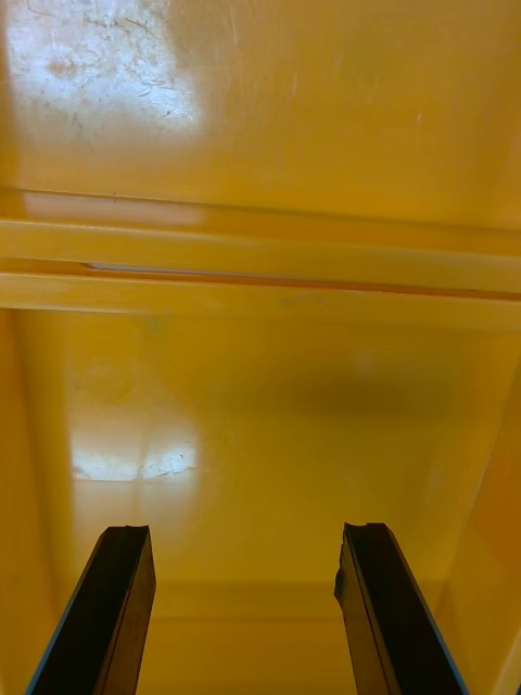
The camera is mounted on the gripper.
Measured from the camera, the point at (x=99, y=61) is eight inches away.
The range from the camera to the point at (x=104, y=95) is eight inches.
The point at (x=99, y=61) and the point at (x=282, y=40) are three inches apart.
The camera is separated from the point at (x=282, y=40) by eight inches.
